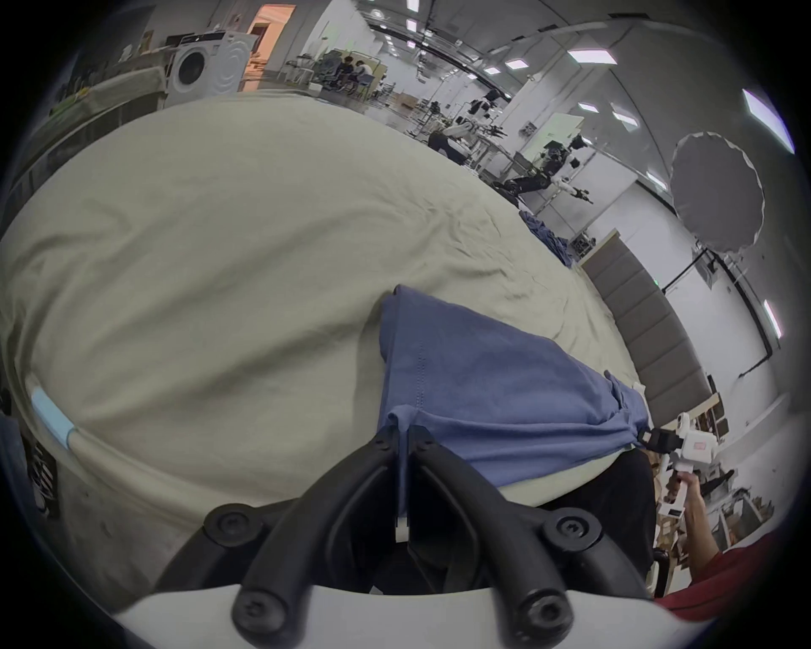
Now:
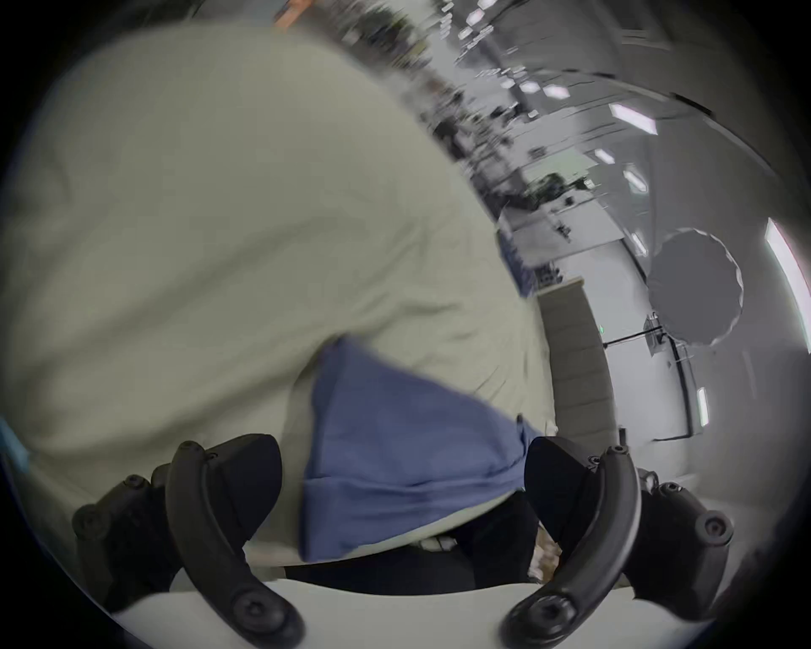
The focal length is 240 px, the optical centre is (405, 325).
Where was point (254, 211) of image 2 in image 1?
[283, 219]
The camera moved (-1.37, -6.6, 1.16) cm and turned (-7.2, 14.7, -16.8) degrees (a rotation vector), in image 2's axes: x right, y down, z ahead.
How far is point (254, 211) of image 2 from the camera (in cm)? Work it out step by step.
Same point in image 1: (283, 219)
Lens distortion: too large to triangulate
Estimated depth: about 11.3 cm
